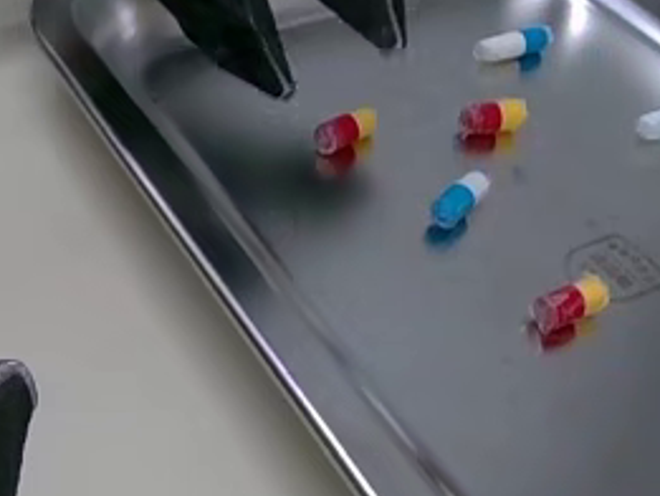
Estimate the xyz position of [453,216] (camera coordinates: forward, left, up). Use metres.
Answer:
(0.236, -0.029, 0.007)

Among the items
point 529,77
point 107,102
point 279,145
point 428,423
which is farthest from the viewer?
point 529,77

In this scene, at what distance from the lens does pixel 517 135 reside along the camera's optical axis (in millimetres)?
270

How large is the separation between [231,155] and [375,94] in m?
0.049

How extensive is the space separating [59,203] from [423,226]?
0.283 ft

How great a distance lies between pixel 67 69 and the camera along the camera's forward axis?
0.235 metres

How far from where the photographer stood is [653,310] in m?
0.225

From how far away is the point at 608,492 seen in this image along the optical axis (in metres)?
0.185

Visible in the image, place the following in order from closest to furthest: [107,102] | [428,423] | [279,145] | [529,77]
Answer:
[428,423], [107,102], [279,145], [529,77]

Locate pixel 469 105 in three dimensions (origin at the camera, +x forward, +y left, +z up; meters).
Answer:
(0.267, -0.036, 0.037)

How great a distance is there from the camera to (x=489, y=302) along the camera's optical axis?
0.725ft

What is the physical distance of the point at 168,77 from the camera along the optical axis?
0.273 metres

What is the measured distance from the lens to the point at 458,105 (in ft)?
0.910

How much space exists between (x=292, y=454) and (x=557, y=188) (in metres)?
0.110

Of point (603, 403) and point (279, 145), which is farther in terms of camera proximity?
point (279, 145)

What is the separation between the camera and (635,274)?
0.233 metres

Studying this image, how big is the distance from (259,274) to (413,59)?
12.6 centimetres

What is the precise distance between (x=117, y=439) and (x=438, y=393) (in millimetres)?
65

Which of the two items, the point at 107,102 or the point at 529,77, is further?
the point at 529,77

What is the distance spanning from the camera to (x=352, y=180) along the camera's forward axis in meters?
0.248

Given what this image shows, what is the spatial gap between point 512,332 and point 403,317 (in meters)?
0.024

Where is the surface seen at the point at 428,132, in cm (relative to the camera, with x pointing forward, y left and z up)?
(26.7, -2.6, 3.0)
